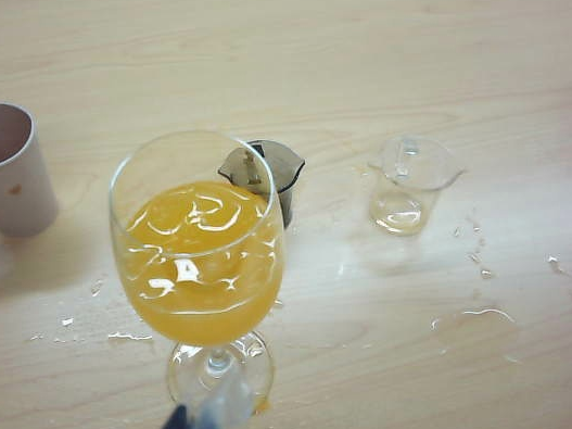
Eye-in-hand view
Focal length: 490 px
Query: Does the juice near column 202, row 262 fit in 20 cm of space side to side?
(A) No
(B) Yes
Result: (B)
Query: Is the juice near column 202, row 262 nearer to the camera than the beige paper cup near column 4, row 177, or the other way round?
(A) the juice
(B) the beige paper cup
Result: (A)
